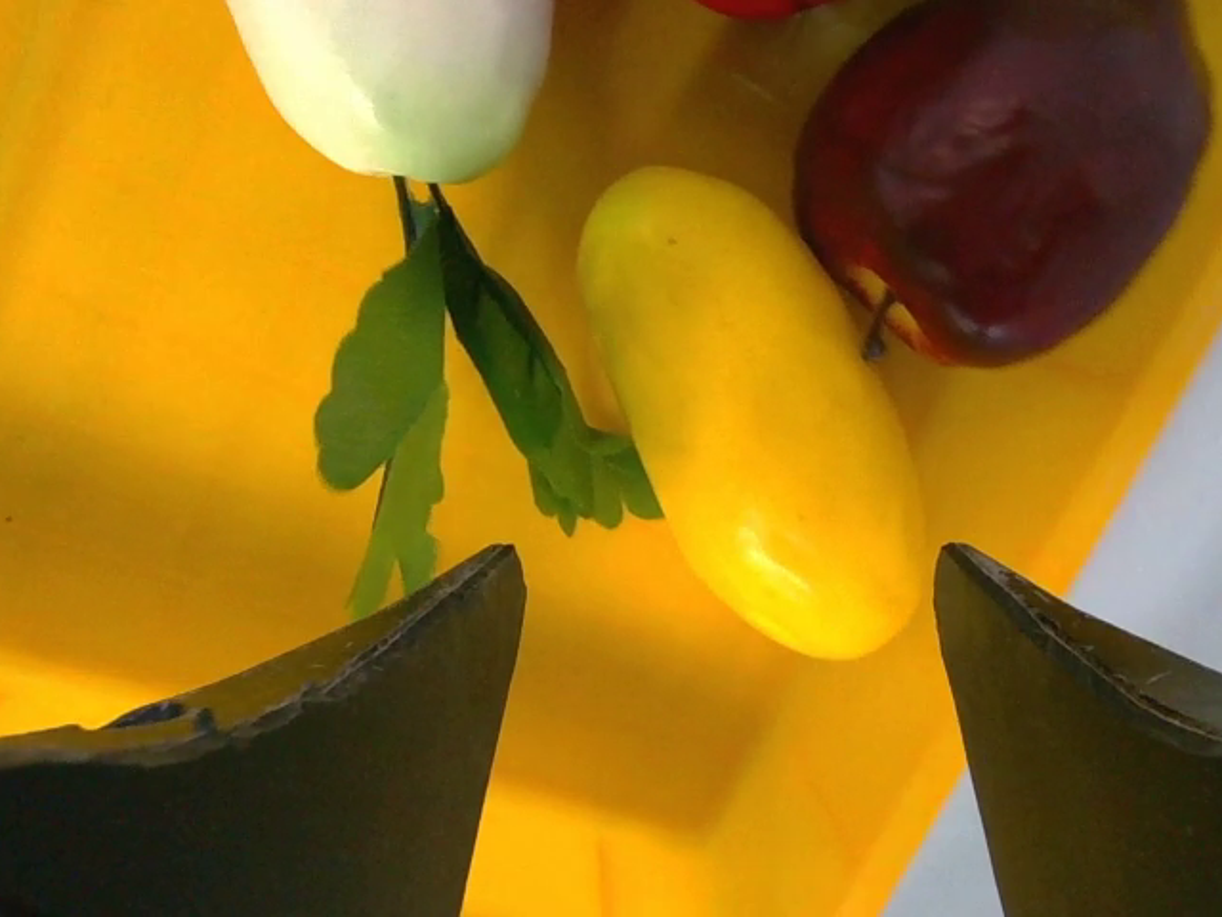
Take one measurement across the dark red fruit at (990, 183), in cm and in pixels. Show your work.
Physical size ~ 7.5 cm
Endpoints: (797, 183), (1190, 183)
Size in pixels = 1190 - 797 = 393 px
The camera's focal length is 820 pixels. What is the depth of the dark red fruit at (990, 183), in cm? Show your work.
Depth = focal length * physical size / size in pixels = 820 * 7.5 / 393 = 15.6 cm
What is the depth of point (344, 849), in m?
0.079
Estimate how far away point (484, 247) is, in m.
0.186
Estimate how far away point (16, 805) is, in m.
0.047
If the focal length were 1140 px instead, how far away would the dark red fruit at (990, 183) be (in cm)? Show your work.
Depth = focal length * physical size / size in pixels = 1140 * 7.5 / 393 = 21.8 cm
